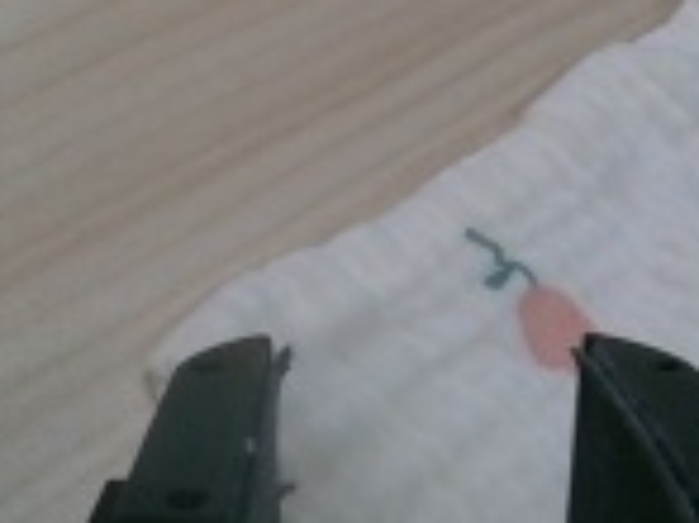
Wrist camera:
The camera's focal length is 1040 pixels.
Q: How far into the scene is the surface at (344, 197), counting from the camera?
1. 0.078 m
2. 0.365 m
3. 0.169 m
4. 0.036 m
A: 3. 0.169 m
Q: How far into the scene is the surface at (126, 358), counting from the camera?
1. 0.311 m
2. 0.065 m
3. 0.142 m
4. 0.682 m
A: 3. 0.142 m
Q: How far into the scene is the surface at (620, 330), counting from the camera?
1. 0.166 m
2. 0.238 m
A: 1. 0.166 m
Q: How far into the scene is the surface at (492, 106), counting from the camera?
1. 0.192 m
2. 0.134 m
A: 1. 0.192 m
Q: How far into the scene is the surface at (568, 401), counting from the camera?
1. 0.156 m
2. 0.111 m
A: 1. 0.156 m
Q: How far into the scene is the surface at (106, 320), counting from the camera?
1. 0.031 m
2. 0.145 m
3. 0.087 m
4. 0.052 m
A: 2. 0.145 m
